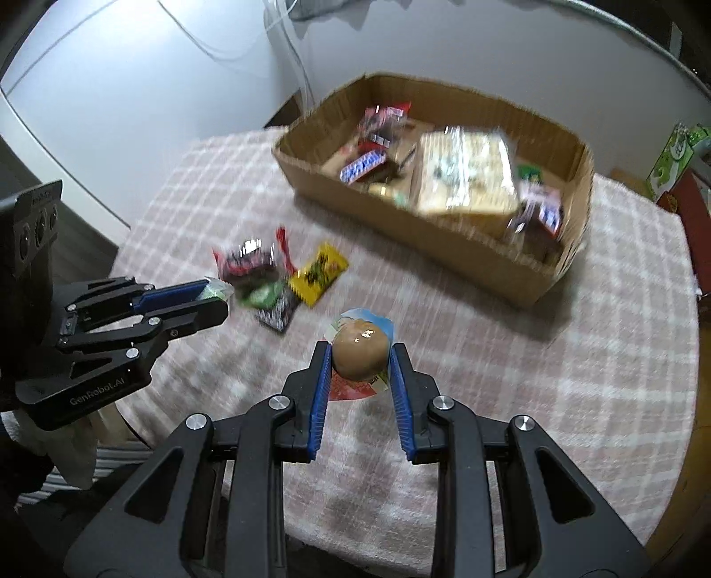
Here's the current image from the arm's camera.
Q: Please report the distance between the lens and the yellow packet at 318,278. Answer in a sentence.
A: I'd estimate 8.5in.
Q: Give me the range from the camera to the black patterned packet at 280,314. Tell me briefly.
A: Close to 8.2in.
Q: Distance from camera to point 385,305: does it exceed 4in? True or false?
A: true
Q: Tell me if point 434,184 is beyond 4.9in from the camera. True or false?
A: true
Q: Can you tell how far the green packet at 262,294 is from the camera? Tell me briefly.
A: Depth: 8.7in.
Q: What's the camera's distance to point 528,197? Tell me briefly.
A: Roughly 7.6in.
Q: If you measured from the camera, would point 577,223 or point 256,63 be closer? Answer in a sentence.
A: I'd say point 577,223.
